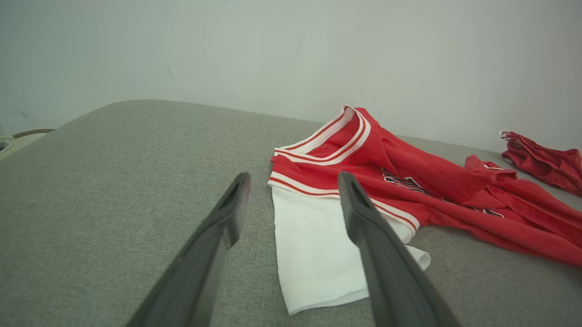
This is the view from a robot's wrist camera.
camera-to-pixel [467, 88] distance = 22.3 in
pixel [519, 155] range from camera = 16.2 in
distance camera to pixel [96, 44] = 19.5 in
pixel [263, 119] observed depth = 15.4 in
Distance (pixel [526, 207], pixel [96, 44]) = 33.3 in
